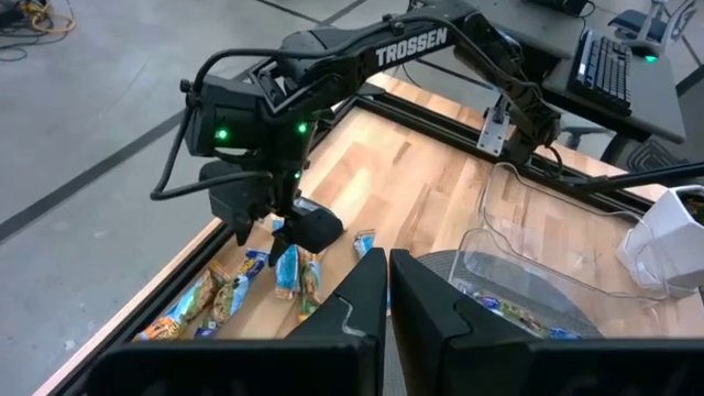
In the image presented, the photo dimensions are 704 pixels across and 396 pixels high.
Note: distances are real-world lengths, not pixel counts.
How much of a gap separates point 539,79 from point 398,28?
0.753 meters

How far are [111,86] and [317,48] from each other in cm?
220.0

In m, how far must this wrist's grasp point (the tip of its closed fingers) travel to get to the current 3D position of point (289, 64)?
0.294

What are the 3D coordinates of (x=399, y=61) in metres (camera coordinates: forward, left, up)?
(0.384, -0.048, 0.152)

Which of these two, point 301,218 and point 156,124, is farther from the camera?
point 156,124

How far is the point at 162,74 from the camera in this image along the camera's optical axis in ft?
7.095

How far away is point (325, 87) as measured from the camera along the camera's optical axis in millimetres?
350

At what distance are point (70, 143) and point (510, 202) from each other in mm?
1964

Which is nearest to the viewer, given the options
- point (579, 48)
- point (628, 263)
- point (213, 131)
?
point (213, 131)

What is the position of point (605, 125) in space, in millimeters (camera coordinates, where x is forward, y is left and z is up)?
(900, -639, 193)

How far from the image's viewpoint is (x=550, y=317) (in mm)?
524

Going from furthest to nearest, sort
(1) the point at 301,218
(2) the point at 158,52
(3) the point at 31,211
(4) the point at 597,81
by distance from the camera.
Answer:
(2) the point at 158,52, (3) the point at 31,211, (4) the point at 597,81, (1) the point at 301,218

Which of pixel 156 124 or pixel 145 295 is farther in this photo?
pixel 156 124

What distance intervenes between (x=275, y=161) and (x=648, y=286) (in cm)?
64.5

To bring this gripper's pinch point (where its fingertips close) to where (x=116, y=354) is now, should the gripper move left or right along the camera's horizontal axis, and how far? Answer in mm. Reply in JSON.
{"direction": "left", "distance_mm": 34}

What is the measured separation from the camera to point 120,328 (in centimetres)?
40.0

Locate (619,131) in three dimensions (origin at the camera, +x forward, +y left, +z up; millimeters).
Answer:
(894, -671, 177)

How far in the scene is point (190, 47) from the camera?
7.883ft

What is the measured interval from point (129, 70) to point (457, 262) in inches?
92.91

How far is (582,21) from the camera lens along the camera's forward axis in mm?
1043

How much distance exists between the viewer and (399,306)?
0.293 feet

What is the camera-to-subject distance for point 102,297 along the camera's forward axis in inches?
49.18

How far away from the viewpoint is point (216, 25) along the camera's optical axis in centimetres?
263.8

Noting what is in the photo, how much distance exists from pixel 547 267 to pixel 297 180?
17.39 inches

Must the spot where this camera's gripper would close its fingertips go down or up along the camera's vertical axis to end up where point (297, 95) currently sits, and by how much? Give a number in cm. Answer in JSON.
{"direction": "up", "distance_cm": 12.1}

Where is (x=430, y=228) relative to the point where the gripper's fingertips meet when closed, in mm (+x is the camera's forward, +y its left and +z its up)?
(492, -117, -26)

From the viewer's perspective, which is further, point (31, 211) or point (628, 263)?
point (31, 211)
